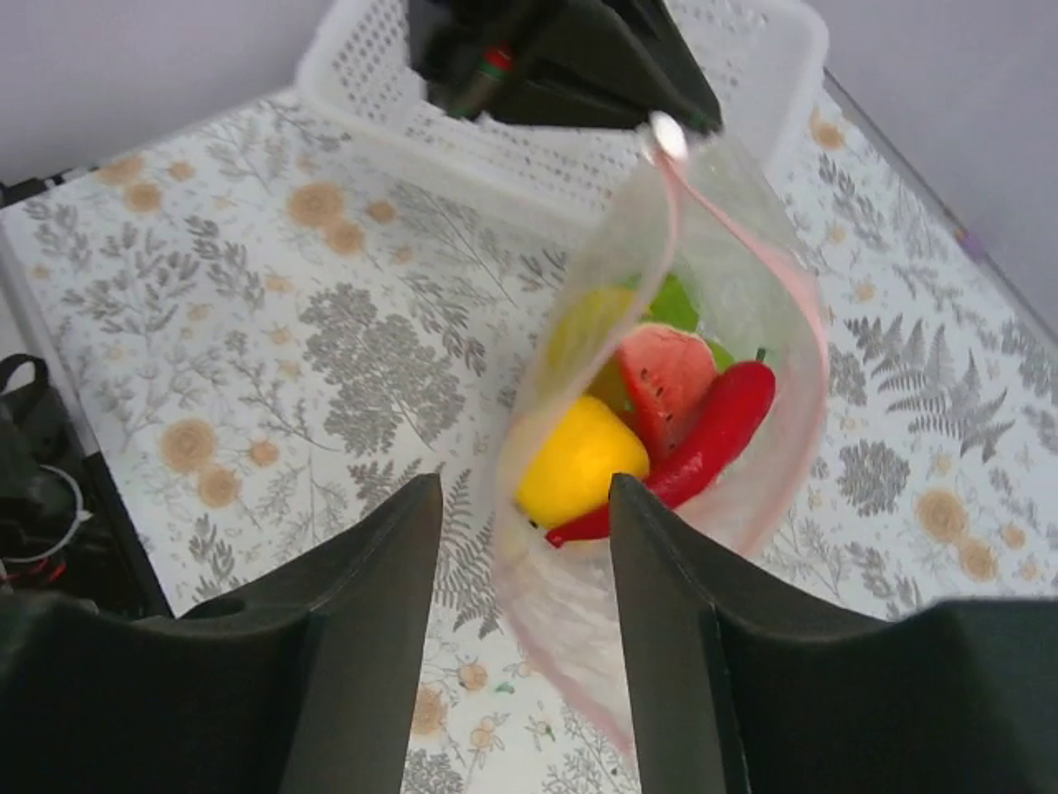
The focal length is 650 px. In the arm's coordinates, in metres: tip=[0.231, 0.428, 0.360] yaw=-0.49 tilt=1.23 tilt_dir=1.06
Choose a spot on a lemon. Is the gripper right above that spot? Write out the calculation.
Lemon: at (589, 447)
Going straight down, the gripper lands at: (494, 595)
Error right in the image: about 0.041 m
Error up in the image: about 0.058 m
Image right, in the arm's axes = (cos(yaw), sin(yaw)) = (cos(-0.49), sin(-0.49)) = (0.882, -0.471)
Image up, in the arm's axes = (-sin(yaw), cos(yaw)) = (0.471, 0.882)
Move = error right * image right + error up * image up = 0.041 * (0.882, -0.471) + 0.058 * (0.471, 0.882) = (0.063, 0.032) m
New position = tip + move = (0.231, 0.428) + (0.063, 0.032) = (0.294, 0.460) m
Distance to move = sqrt(0.063^2 + 0.032^2) = 0.071 m
Lined up (within 0.02 m)? 0.071 >= 0.02, so no
